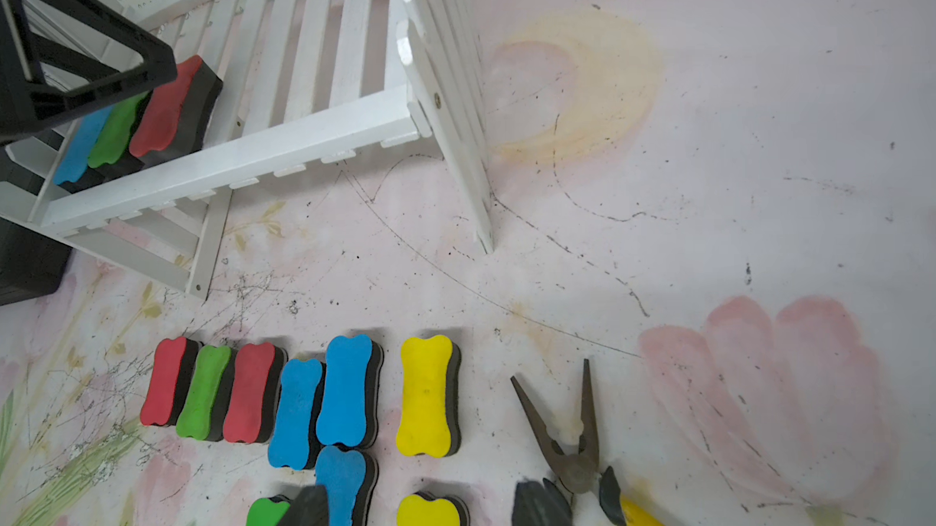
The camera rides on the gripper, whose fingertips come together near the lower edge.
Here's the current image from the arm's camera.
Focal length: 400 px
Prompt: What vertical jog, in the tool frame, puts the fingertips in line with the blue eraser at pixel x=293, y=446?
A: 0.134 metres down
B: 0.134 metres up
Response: A

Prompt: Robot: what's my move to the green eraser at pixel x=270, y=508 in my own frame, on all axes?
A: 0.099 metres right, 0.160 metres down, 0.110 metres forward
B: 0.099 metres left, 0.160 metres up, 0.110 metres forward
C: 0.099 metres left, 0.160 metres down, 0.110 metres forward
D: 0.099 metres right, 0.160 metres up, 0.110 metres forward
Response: C

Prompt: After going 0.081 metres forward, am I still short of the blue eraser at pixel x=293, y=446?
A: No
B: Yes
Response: B

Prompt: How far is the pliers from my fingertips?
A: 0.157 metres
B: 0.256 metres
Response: A

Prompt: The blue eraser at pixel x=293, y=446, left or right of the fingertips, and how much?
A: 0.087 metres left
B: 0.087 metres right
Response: A

